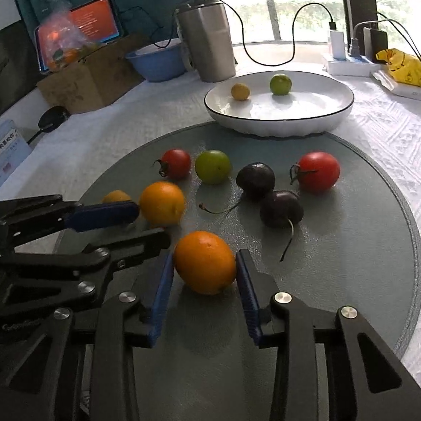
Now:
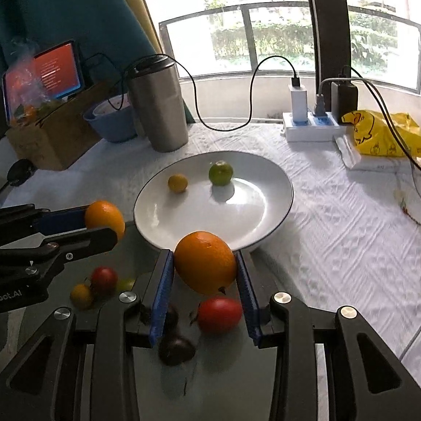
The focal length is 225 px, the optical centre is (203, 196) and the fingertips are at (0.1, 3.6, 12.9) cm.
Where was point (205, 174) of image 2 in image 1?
[264, 86]
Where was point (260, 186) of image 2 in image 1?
[318, 94]
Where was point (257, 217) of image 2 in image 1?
[322, 110]
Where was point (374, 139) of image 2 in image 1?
[407, 68]
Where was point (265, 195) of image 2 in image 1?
[326, 98]
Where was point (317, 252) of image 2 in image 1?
[381, 140]
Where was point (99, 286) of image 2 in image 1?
[172, 167]
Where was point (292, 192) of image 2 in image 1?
[352, 91]
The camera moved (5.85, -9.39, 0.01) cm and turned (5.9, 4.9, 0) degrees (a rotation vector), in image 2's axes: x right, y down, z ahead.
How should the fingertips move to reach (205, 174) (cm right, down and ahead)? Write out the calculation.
Match in image 1: (264, 86)
Lens distortion: too large to triangulate
Depth ≈ 30.9 cm
Right of the camera = (x - centre x) * depth / focal length = (205 - 203) * 30.9 / 225 = 0.3 cm
Down from the camera = (y - centre y) * depth / focal length = (174 - 196) * 30.9 / 225 = -3.0 cm
From the fingertips = (right, down, depth) - fingertips = (0.3, -3.0, 30.9) - (0.1, 3.6, 12.9) = (0.2, -6.6, 18.0) cm
If I closed now, would that point be between the fingertips? no
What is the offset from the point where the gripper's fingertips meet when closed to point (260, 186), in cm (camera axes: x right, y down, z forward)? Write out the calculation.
Match in image 1: (318, 94)
Lens distortion: too large to triangulate
Depth ≈ 26.9 cm
Right of the camera ≈ 7.0 cm
Down from the camera ≈ -1.2 cm
From the fingertips = (right, down, depth) - fingertips = (7.0, -1.2, 26.9) - (0.1, 3.6, 12.9) = (6.9, -4.8, 14.0) cm
If I closed now, would that point be between the fingertips? no
